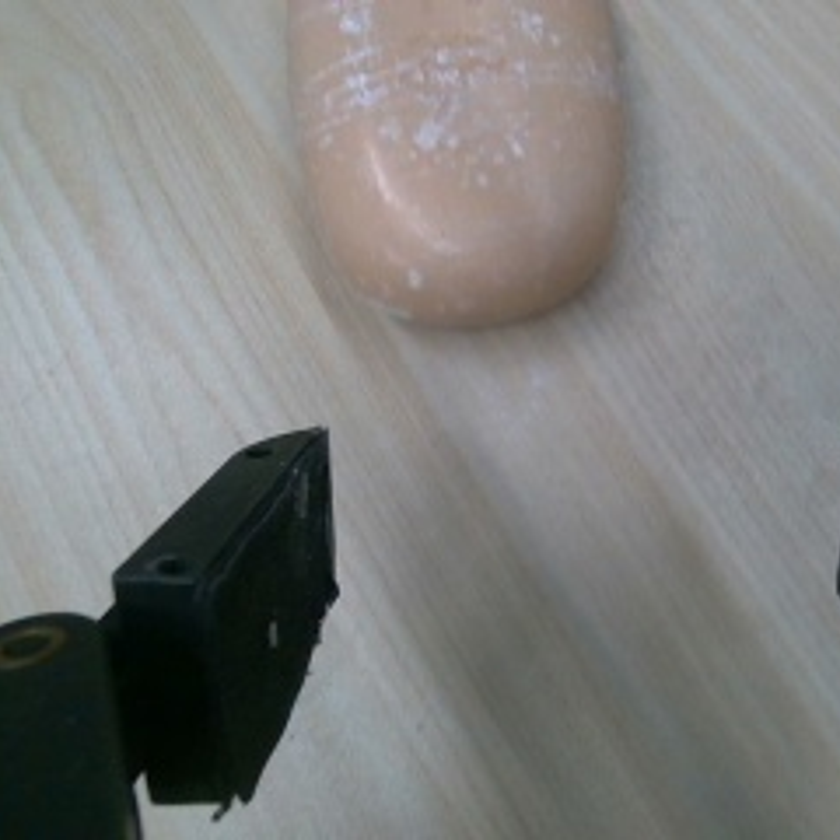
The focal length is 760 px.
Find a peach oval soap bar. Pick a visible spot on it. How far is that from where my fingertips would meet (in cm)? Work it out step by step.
Where the fingertips would meet: pixel (573, 463), depth ≈ 11.2 cm
Peach oval soap bar: pixel (456, 92), depth ≈ 12.2 cm
Forward = object depth - fingertip depth = 12.2 - 11.2 = 1.0 cm
Right of the fingertips ≈ -1.8 cm
Down from the fingertips ≈ -5.9 cm
Distance = √(forward² + right² + down²) = √(1.0² + (-1.8)² + (-5.9)²) = 6.2 cm
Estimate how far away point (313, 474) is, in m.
0.089
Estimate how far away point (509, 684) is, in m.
0.132
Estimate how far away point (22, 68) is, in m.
0.157
